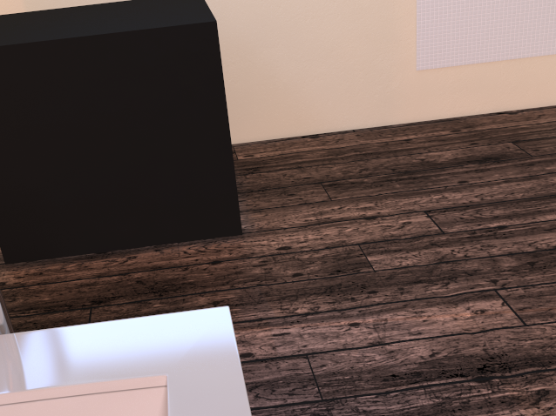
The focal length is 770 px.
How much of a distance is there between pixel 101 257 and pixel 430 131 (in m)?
1.80

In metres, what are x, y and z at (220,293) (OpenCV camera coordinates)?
(-0.18, 0.27, 2.42)

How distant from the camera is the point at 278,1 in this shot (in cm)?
359

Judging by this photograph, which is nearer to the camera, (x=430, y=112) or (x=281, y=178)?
(x=281, y=178)

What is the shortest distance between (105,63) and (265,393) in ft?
3.94

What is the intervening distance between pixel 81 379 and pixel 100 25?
1949 millimetres

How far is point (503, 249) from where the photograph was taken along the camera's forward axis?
8.44 ft

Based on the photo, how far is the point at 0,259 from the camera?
2.77 m

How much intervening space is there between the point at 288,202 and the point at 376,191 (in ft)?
1.16

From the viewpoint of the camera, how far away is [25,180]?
2599 millimetres

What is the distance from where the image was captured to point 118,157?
8.59ft

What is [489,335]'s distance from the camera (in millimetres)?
2109

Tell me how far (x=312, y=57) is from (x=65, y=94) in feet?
5.02

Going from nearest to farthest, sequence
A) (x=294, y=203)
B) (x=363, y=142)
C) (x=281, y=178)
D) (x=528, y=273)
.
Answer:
(x=528, y=273), (x=294, y=203), (x=281, y=178), (x=363, y=142)

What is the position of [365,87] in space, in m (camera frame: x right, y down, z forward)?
(0.42, -0.59, 3.82)

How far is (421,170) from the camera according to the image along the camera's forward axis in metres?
3.31

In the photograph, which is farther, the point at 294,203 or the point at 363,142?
the point at 363,142

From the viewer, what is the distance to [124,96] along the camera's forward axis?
2531 mm

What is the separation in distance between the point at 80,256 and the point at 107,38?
2.60 ft

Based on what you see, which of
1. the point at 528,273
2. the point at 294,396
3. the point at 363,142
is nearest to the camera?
the point at 294,396

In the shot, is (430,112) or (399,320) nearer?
(399,320)

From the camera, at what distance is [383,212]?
292 cm

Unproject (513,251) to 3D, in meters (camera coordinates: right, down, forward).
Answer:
(0.76, 0.14, 2.55)
